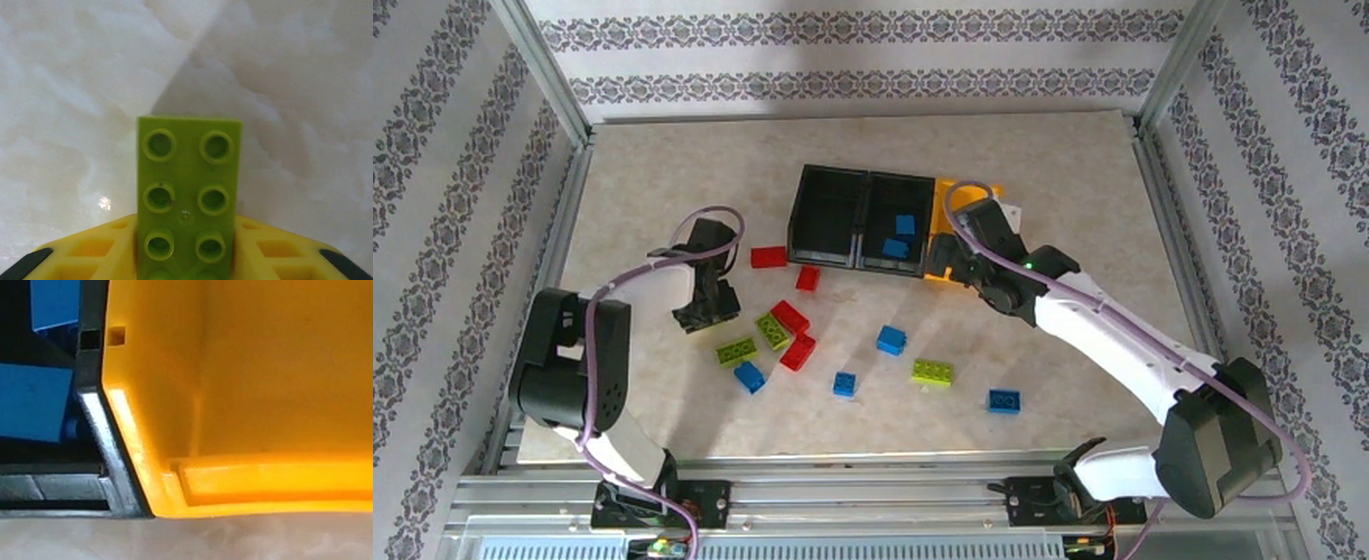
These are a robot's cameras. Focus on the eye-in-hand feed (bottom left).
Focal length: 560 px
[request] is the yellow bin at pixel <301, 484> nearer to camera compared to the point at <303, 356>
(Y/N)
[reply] Y
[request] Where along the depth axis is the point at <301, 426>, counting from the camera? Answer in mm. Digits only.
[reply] 237
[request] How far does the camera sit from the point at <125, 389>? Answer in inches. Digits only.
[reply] 7.3
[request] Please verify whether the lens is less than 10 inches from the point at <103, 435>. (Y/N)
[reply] Y
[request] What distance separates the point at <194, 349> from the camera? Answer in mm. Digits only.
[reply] 249
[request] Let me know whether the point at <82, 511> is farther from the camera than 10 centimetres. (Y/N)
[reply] Y
